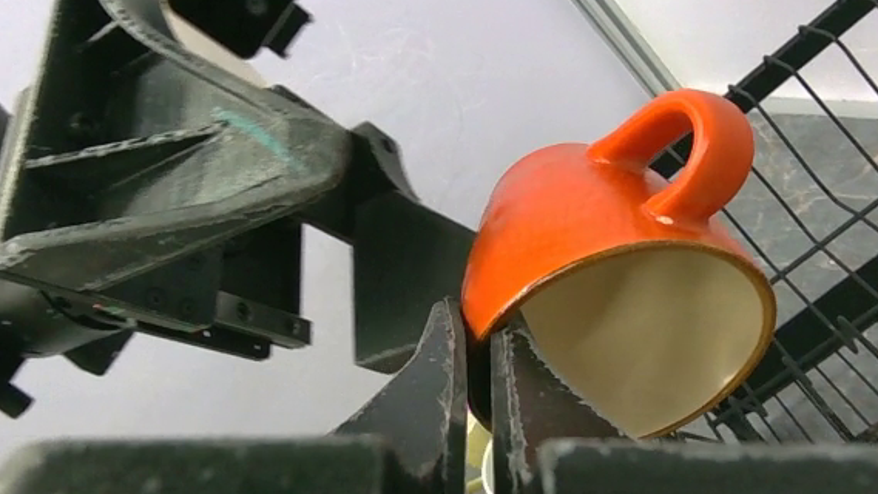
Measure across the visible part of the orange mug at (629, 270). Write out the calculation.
Actual size ≈ 6.9 cm
Edges: (573, 144), (694, 417)
Size in the image = √((694 - 573)² + (417 - 144)²) = 299 px
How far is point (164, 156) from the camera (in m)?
0.149
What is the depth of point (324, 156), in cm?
13.0
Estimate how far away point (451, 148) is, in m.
0.796
